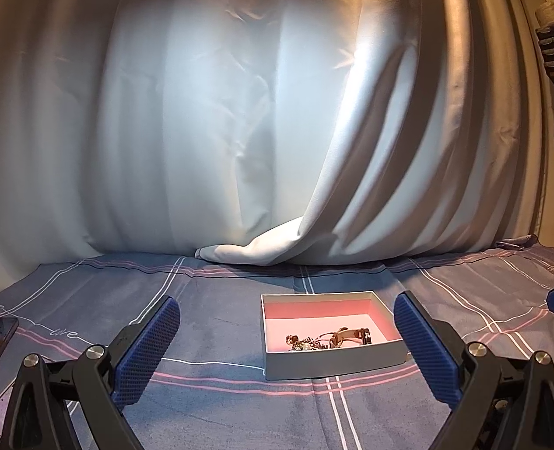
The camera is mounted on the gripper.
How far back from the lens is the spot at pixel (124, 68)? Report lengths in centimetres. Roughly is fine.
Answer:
About 40 cm
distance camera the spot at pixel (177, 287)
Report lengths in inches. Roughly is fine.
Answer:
About 21 in
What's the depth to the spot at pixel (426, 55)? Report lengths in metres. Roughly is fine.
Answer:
About 0.43 m
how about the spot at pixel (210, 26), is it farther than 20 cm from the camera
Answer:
Yes
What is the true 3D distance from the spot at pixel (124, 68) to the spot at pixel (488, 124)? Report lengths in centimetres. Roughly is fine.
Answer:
About 91 cm
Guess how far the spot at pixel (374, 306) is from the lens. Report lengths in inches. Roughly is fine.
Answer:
About 17 in
